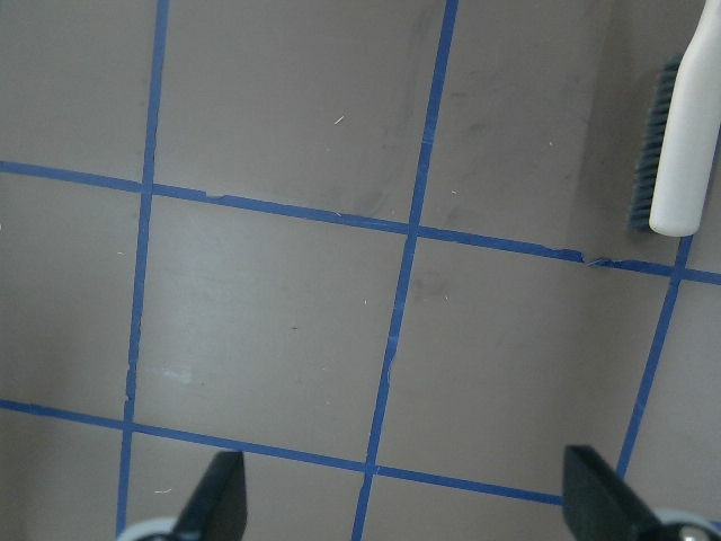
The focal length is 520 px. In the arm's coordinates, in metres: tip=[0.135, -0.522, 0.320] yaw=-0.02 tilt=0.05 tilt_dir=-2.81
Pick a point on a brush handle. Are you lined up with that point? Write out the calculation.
Brush handle: pixel (694, 113)
Spot straight below the gripper: (395, 292)
Error right in the image ~ 0.219 m
Error up in the image ~ 0.141 m
Image right, in the arm's axes = (cos(yaw), sin(yaw)) = (cos(-0.02), sin(-0.02)) = (1.000, -0.020)
Image up, in the arm's axes = (-sin(yaw), cos(yaw)) = (0.020, 1.000)
Move = error right * image right + error up * image up = 0.219 * (1.000, -0.020) + 0.141 * (0.020, 1.000) = (0.222, 0.137) m
New position = tip + move = (0.135, -0.522) + (0.222, 0.137) = (0.357, -0.385) m
Distance to move = sqrt(0.222**2 + 0.137**2) = 0.261 m
Lined up (within 0.02 m)? 0.261 >= 0.02, so no
